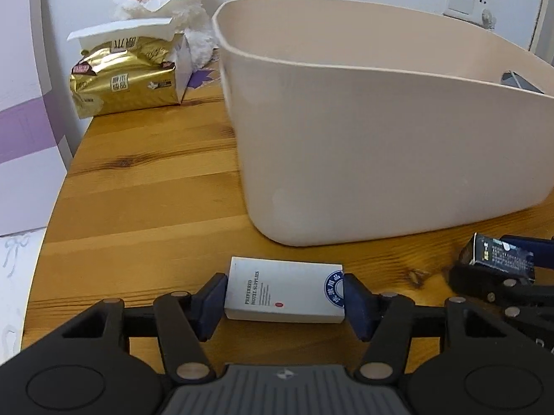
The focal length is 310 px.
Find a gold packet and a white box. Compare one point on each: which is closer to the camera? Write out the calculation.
Gold packet: pixel (134, 73), depth ≈ 29.2 cm
White box: pixel (264, 290), depth ≈ 14.2 cm
Comparison: 14.2 < 29.2
Closer: white box
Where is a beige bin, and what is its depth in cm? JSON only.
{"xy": [376, 120], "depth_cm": 11.6}
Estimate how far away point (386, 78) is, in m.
0.101
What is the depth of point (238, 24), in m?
0.233
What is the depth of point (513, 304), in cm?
11.2
